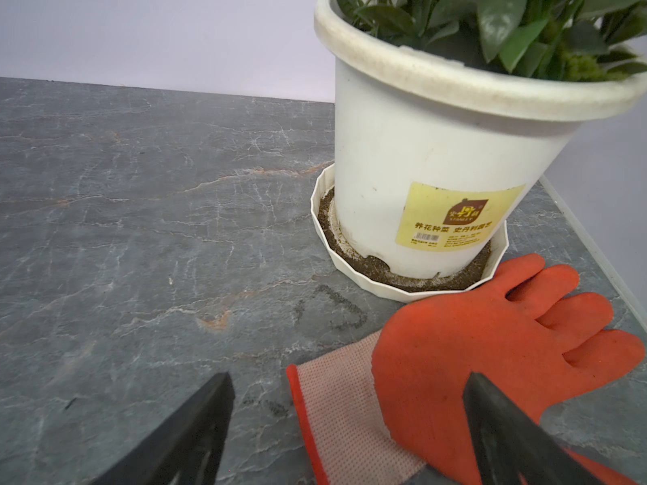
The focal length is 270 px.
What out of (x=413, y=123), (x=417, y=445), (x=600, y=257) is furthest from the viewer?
(x=600, y=257)

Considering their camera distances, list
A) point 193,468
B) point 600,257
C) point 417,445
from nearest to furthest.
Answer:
1. point 193,468
2. point 417,445
3. point 600,257

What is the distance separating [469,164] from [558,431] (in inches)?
6.00

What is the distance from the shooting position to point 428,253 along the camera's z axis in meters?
0.174

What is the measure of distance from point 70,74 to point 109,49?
72mm

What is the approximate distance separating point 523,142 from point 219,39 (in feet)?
1.295

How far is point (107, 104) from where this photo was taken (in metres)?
0.354

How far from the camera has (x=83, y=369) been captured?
171mm

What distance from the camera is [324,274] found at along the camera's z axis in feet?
0.685

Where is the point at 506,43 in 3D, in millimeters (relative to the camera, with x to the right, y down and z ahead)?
(59, -60, 81)

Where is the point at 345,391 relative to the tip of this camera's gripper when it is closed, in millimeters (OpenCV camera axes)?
(5, 27, 52)

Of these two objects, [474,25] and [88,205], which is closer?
[474,25]

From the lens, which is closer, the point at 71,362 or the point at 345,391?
the point at 345,391

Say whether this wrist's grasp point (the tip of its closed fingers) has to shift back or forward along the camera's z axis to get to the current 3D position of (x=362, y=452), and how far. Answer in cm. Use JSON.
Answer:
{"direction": "forward", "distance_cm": 3.7}

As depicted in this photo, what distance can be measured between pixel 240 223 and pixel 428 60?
0.188m

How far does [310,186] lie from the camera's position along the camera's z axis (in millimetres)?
270

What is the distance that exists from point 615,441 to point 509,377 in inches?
2.69

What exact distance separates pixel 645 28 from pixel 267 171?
0.858 ft

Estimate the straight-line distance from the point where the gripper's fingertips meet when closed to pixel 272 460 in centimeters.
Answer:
8.0

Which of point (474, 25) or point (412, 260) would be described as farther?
point (412, 260)

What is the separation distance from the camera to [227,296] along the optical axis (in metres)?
0.199

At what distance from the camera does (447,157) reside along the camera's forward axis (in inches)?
4.60

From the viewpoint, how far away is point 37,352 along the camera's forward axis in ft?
0.582

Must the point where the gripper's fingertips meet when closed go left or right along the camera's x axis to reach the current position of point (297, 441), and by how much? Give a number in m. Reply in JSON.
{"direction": "left", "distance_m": 0.021}

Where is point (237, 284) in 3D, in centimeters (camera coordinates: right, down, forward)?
(-6.1, 2.8, 20.4)

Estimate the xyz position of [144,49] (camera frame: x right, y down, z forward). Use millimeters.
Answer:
(-234, -239, 376)

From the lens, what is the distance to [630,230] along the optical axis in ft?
0.728
